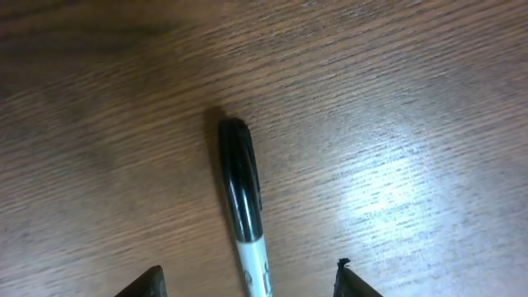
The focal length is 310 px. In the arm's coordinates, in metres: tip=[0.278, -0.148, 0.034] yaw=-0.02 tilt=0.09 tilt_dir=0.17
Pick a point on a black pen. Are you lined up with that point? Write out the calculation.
Black pen: at (237, 159)
Going straight down, the gripper lands at: (243, 220)
Gap right in the image ≈ -0.002 m
Gap up in the image ≈ 0.026 m
Image right, in the arm's axes = (cos(yaw), sin(yaw)) = (cos(-0.02), sin(-0.02)) = (1.000, -0.020)
Image up, in the arm's axes = (-sin(yaw), cos(yaw)) = (0.020, 1.000)
Move = gap right · image right + gap up · image up = -0.002 · (1.000, -0.020) + 0.026 · (0.020, 1.000) = (-0.001, 0.026) m
Target = tip + move = (0.278, -0.148) + (-0.001, 0.026) = (0.277, -0.122) m
Distance to move = √((-0.001)² + 0.026²) = 0.026 m
Lined up (within 0.02 m)? 0.026 ≥ 0.02, so no
